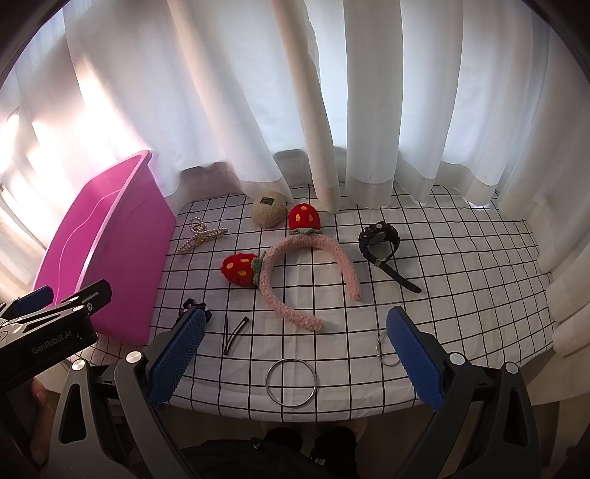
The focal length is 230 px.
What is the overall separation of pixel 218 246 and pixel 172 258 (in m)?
0.11

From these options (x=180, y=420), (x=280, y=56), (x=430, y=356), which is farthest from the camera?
(x=180, y=420)

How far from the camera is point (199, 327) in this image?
0.10 m

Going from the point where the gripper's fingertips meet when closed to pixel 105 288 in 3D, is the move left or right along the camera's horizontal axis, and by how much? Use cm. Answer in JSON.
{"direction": "left", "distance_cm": 14.3}

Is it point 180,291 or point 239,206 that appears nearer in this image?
point 180,291

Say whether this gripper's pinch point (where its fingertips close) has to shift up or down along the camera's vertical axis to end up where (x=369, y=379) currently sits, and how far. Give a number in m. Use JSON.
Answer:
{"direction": "down", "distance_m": 0.142}

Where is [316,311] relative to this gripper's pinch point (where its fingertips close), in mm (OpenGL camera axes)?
(29, -55, -203)

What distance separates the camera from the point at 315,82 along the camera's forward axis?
22.8 centimetres

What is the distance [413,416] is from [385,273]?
864 mm

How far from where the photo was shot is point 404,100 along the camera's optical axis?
302 millimetres

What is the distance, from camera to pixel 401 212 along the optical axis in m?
0.42

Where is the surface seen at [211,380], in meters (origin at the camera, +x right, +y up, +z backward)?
(-0.129, -0.194, -0.284)

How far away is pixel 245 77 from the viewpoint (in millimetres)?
292

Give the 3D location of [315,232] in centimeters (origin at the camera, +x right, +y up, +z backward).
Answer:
(3.0, 3.0, -37.1)

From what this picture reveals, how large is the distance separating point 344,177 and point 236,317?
0.35 m

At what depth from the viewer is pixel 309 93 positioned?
0.24m

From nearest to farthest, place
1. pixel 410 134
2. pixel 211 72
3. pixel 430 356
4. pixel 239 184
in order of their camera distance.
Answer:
pixel 430 356
pixel 211 72
pixel 410 134
pixel 239 184

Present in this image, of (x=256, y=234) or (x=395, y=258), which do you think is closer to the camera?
(x=395, y=258)

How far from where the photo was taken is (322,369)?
284mm

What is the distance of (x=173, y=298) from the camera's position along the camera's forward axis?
0.37m

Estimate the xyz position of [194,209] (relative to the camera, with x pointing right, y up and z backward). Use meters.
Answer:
(-0.241, 0.097, -0.493)

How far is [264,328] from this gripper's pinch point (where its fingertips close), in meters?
0.22

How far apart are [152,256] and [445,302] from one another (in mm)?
526

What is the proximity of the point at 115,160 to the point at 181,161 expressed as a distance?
0.553 ft

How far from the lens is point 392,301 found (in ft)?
1.06

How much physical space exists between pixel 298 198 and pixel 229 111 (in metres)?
0.23

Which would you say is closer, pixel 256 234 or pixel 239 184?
pixel 256 234
